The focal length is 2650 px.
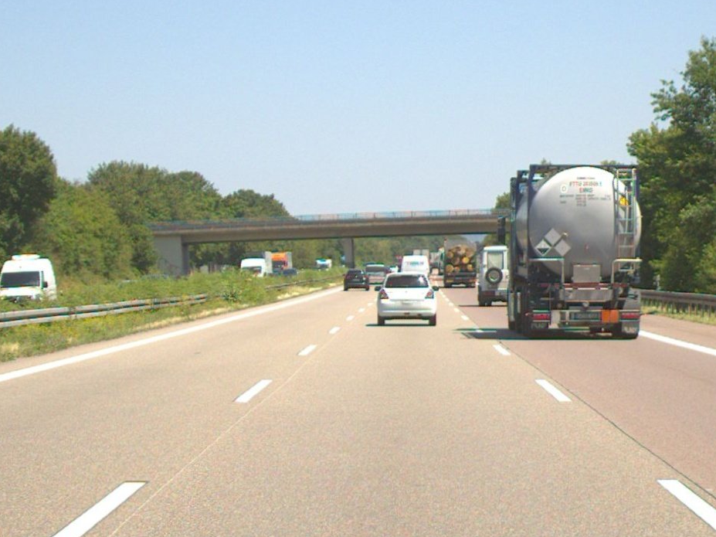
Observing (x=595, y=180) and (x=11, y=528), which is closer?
(x=11, y=528)

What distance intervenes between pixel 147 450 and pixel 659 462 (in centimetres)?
437

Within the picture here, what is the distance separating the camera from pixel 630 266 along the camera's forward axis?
2287 inches

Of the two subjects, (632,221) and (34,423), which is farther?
(632,221)

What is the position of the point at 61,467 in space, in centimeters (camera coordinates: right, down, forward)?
(-226, 151, 2021)

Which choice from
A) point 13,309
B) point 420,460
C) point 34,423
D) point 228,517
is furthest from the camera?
point 13,309

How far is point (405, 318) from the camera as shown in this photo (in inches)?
2948

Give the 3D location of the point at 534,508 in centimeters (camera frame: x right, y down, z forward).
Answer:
(112, 152, 1680)

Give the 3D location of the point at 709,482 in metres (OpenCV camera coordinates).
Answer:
(2.49, 1.51, 18.73)

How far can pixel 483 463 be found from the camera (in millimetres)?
20472

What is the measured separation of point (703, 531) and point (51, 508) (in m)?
4.22

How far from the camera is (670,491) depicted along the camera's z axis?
18.0m

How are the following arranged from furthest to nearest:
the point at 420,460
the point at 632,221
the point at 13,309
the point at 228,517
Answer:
1. the point at 632,221
2. the point at 13,309
3. the point at 420,460
4. the point at 228,517

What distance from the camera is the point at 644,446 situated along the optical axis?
2251 centimetres

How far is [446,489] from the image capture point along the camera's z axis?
1823 cm

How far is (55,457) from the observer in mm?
21105

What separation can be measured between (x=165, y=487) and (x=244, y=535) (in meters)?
3.30

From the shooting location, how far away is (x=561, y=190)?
5879 centimetres

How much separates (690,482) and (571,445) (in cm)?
393

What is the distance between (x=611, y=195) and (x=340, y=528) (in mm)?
42829

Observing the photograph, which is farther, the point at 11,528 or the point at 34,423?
the point at 34,423

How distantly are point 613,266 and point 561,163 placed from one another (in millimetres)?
2669

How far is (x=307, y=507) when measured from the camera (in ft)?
55.3
